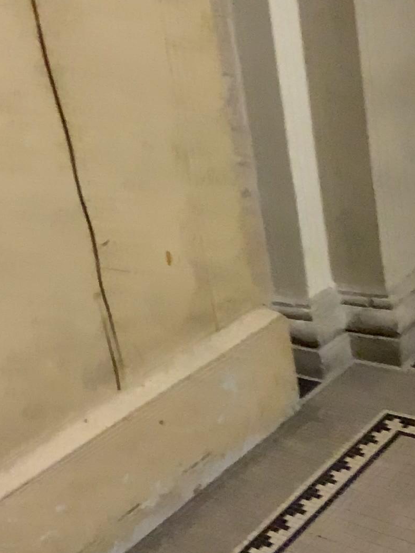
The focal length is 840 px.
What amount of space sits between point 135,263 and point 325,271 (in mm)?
1050

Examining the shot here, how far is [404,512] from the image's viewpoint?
2269 mm

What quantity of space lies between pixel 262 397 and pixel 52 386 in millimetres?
819

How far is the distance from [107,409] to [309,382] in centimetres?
99

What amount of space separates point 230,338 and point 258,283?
0.27 meters

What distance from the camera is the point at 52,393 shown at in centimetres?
215

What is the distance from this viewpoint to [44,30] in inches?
79.3

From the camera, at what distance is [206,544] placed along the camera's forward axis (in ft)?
7.45

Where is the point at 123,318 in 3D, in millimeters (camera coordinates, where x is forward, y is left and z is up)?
(2319, 230, -117)

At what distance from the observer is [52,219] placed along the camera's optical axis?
2.09 m

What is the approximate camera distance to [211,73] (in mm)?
2466

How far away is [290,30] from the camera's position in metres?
2.90

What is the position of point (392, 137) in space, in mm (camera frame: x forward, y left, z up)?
(3096, -680, 513)

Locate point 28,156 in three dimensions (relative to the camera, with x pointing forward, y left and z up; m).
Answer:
(2.02, 0.43, 0.29)

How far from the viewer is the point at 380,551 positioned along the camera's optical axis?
2141 millimetres

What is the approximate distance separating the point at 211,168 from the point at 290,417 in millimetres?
897

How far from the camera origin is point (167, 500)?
243 centimetres
